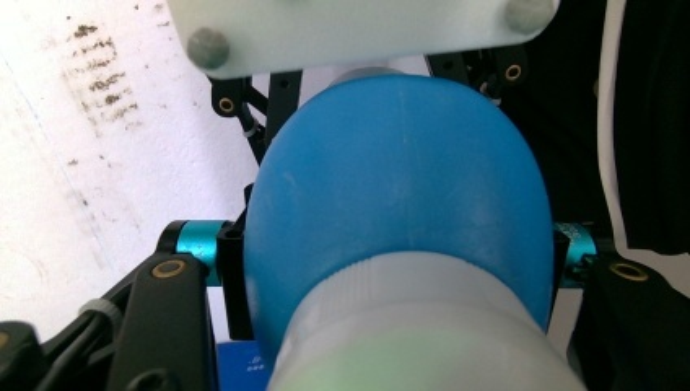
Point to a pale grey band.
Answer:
(406, 285)

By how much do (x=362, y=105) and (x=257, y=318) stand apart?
57mm

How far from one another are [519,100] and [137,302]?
352mm

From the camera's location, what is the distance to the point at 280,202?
82 mm

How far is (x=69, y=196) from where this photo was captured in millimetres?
270

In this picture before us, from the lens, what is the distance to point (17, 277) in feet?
0.96

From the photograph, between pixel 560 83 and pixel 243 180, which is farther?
pixel 560 83

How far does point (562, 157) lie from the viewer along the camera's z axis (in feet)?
1.13

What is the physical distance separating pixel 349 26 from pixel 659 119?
0.33 metres

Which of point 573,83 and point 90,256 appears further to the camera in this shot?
point 573,83

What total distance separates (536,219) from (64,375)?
10.3cm

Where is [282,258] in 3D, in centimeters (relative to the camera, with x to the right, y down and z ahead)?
(-1.4, 1.4, 8.0)

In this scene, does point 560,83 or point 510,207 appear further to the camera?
point 560,83

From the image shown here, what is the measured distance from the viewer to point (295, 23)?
7.3 cm

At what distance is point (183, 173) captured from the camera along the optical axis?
26.2 cm

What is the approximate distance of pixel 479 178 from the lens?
0.08 m

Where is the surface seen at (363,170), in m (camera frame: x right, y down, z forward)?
(0.005, -0.005, 0.078)

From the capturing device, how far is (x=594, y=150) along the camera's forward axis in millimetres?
333
